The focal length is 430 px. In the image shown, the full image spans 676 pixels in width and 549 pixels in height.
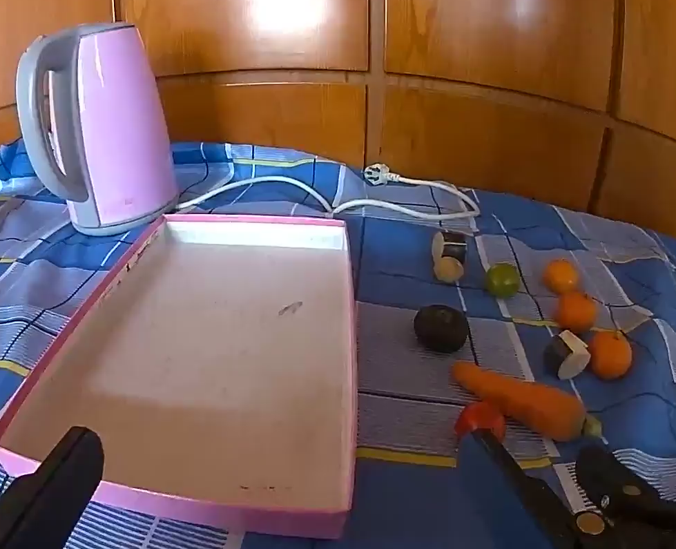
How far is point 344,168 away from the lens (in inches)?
22.77

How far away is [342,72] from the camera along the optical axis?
553 mm

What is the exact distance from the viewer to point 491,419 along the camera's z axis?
216 millimetres

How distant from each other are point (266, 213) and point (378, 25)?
1.046ft

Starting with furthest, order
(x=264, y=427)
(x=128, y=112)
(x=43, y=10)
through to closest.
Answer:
(x=43, y=10) → (x=128, y=112) → (x=264, y=427)

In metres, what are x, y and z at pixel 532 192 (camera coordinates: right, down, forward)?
(0.312, -0.132, 0.617)

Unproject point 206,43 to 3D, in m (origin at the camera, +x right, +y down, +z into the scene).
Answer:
(-0.178, -0.340, 0.529)

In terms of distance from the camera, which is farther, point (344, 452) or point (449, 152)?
point (449, 152)

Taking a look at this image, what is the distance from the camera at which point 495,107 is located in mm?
560

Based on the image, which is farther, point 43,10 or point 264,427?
point 43,10

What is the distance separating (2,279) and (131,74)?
0.262 meters

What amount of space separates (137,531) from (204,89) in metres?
0.580

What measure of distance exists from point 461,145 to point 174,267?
445 millimetres

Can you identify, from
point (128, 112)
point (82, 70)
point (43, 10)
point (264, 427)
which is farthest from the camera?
point (43, 10)

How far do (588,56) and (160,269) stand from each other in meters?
0.654

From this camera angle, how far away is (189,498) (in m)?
0.148

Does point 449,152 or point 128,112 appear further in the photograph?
point 449,152

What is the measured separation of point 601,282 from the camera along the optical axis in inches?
16.37

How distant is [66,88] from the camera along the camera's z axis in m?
0.337

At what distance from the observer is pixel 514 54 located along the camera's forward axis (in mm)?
516

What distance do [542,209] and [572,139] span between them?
0.135 metres

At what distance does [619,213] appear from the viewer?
616 mm

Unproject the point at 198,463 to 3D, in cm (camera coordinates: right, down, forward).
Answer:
(-7.0, 9.8, 19.5)
